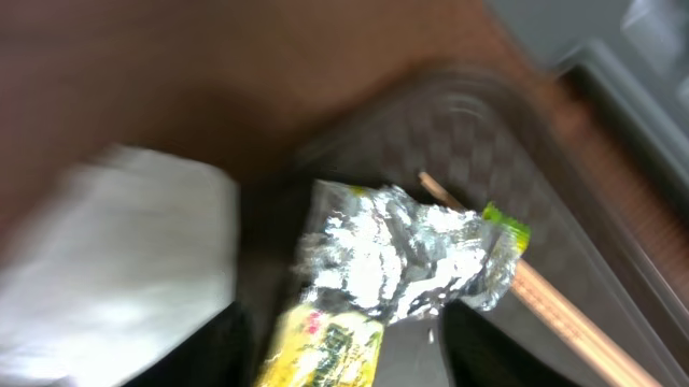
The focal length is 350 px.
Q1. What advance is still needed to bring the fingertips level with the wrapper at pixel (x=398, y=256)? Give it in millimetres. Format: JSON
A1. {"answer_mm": 58}

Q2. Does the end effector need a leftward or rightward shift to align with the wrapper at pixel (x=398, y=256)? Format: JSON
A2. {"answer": "right"}

